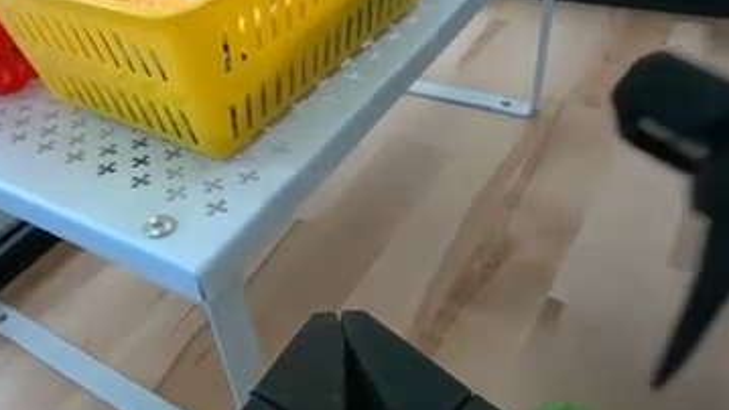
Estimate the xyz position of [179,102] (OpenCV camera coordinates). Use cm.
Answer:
(-5.5, -3.0, 19.0)

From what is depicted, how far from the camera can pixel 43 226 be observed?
0.20 metres

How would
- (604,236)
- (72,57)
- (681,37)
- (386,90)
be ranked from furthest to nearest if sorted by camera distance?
(681,37) > (604,236) > (386,90) > (72,57)

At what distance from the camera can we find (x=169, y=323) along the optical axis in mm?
335

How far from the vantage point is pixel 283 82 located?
0.694 feet

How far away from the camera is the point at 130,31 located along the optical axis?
0.17 meters

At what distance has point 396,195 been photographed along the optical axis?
40.2cm

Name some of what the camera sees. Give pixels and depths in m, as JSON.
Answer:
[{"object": "white shelf", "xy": [238, 216], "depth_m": 0.185}]

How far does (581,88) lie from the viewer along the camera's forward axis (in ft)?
1.56

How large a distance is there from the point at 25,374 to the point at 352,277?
0.18 m

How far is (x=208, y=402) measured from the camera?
0.30m

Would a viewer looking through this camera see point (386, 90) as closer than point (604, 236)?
Yes

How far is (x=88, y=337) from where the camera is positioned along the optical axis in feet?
1.08

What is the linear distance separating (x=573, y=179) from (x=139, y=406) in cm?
27.2

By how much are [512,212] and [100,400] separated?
0.24m

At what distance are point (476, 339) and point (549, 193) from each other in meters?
0.12

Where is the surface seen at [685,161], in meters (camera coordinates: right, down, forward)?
(0.120, -0.016, 0.265)

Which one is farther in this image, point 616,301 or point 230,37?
point 616,301
